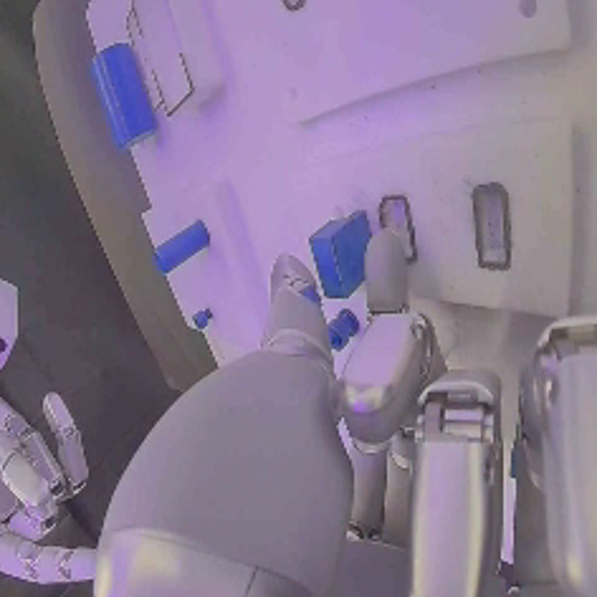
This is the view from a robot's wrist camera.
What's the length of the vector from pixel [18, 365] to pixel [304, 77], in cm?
113 centimeters
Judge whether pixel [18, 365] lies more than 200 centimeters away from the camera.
no
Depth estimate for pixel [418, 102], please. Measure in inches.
4 inches
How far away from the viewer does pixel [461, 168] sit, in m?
0.10 meters
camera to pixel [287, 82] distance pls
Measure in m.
0.13 meters
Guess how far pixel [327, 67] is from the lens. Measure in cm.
12 centimeters
